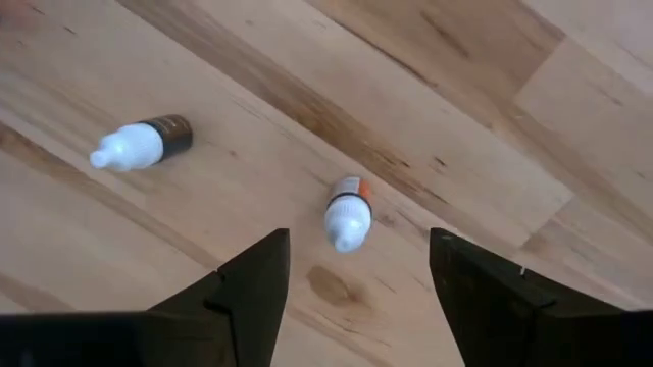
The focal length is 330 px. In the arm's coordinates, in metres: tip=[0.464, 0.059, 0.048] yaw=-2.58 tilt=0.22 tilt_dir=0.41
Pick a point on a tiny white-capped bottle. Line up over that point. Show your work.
Tiny white-capped bottle: at (347, 213)
Going straight down, the gripper lands at: (369, 222)
Gap right in the image ≈ -0.008 m
Gap up in the image ≈ 0.004 m
Image right, in the arm's axes = (cos(yaw), sin(yaw)) = (cos(-2.58), sin(-2.58)) = (-0.846, -0.533)
Image up, in the arm's axes = (-sin(yaw), cos(yaw)) = (0.533, -0.846)
Move = gap right × image right + gap up × image up = -0.008 × (-0.846, -0.533) + 0.004 × (0.533, -0.846) = (0.009, 0.001) m
Target = tip + move = (0.464, 0.059) + (0.009, 0.001) = (0.473, 0.060) m
Distance to move = √(0.009² + 0.001²) = 0.009 m
Already lined up (within 0.02 m)? 0.009 < 0.02, so yes
